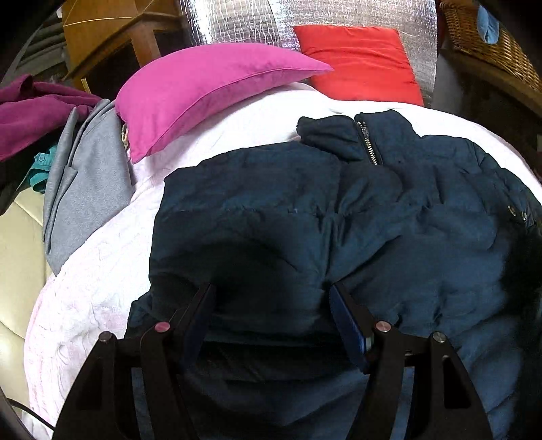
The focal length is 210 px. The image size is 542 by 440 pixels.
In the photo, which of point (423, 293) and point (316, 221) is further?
point (316, 221)

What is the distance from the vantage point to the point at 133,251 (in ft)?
0.707

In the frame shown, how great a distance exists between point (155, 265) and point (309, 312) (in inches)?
4.62

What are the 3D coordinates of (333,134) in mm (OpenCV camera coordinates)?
(74, -117, 223)

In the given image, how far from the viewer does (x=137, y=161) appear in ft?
0.758

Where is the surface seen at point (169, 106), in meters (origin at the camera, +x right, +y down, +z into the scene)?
(-0.141, -0.176, 0.227)

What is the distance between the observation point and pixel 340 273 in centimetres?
11.0

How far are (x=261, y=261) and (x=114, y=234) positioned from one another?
28.3cm

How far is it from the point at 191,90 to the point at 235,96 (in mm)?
81

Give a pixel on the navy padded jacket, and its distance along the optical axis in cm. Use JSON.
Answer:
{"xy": [338, 230], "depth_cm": 12.2}

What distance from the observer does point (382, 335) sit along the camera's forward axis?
0.211 feet

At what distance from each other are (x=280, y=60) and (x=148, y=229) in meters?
0.343

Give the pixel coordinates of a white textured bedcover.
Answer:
(84, 288)

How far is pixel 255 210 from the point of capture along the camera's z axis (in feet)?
0.479

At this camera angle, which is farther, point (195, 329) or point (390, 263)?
point (390, 263)

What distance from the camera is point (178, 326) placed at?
0.241 ft

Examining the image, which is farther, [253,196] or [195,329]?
[253,196]

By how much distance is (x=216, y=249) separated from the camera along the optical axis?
0.438 ft

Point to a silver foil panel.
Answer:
(244, 20)

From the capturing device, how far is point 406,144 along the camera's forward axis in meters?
0.211
